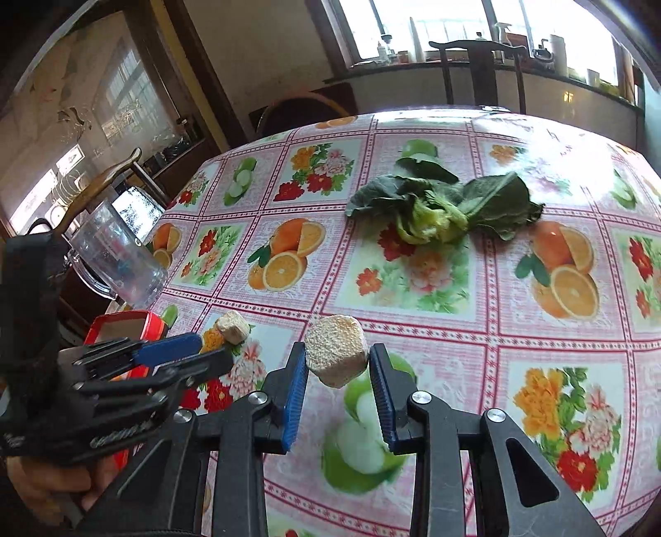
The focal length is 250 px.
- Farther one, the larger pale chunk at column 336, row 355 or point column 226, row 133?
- Point column 226, row 133, it's more distant.
